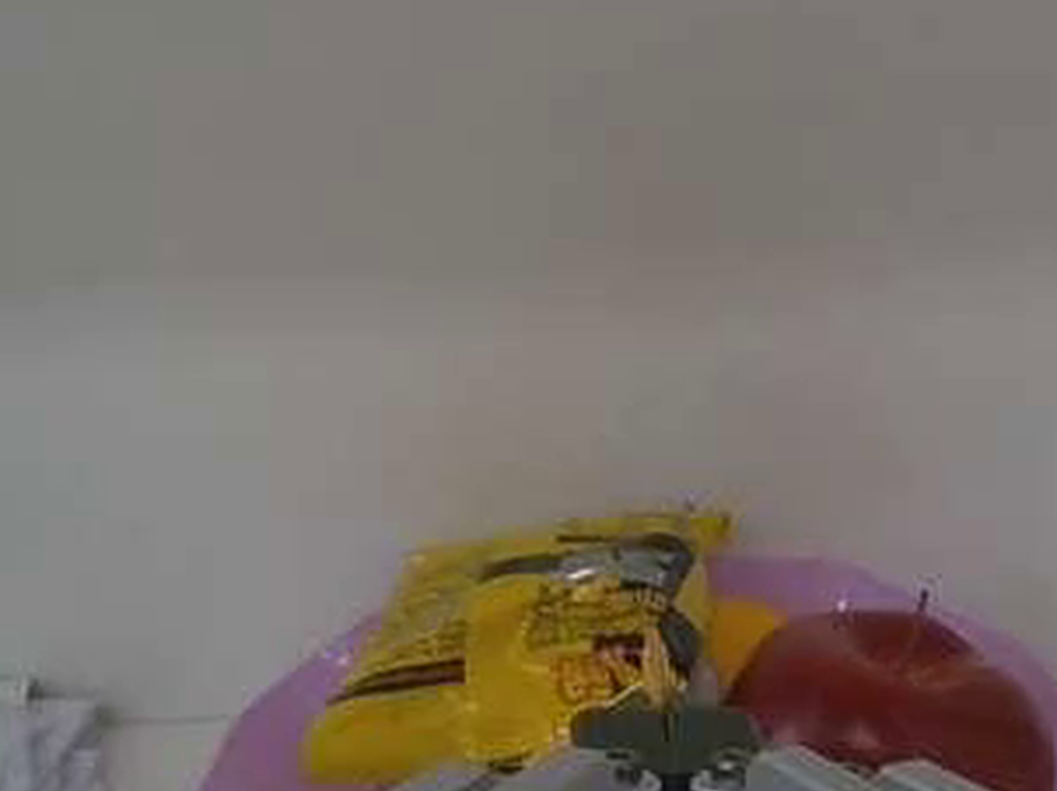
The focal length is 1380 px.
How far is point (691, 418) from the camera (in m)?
0.40
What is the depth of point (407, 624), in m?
0.34
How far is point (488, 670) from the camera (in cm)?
32.0
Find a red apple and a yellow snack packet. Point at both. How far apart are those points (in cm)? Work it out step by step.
Red apple: pixel (873, 687), depth ≈ 29.8 cm
Yellow snack packet: pixel (509, 635), depth ≈ 32.4 cm
Offset in the image plane ≈ 8.1 cm
Depth offset = 32.4 − 29.8 = 2.6 cm
Distance = √(offset in the image plane² + depth offset²) = √(8.1² + 2.6²) = 8.5 cm
